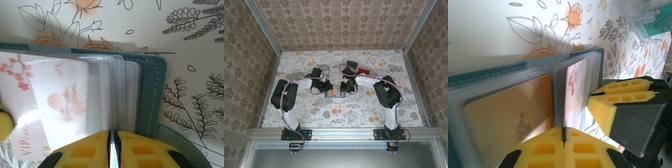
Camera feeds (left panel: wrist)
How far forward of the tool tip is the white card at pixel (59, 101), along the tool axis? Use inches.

0.2 in

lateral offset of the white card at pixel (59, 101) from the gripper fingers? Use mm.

36 mm left

